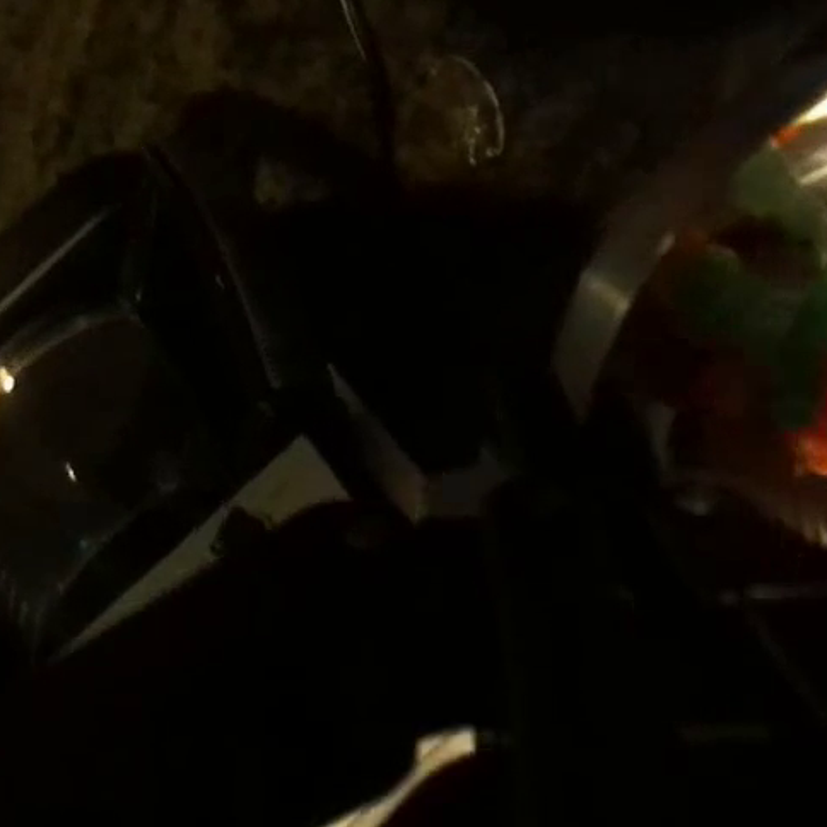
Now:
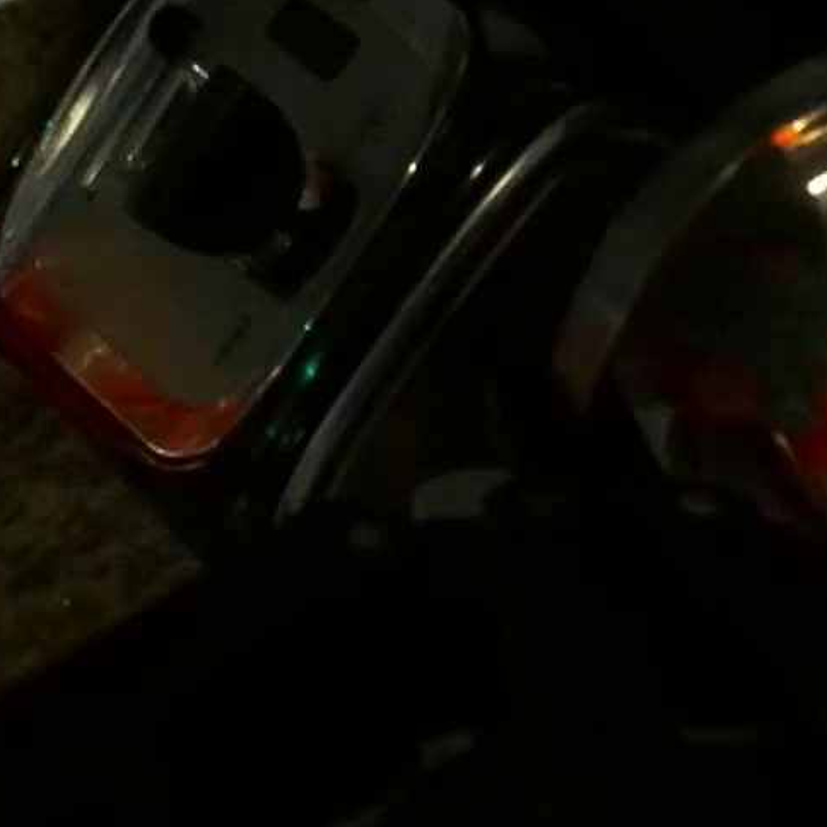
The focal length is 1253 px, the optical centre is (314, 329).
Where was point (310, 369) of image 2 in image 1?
out of view
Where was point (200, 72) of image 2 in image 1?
out of view
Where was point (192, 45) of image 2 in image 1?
out of view
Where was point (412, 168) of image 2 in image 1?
out of view
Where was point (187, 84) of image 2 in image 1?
out of view
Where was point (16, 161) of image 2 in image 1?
out of view
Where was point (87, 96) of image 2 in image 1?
out of view
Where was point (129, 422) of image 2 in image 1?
out of view
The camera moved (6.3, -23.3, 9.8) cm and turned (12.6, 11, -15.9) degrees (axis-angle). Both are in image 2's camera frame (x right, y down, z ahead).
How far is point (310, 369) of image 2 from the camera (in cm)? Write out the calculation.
In image 1: out of view, so can't triangulate
Depth by eye ≈ 25.3 cm
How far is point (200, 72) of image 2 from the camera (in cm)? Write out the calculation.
In image 1: out of view, so can't triangulate
Depth by eye ≈ 32.4 cm
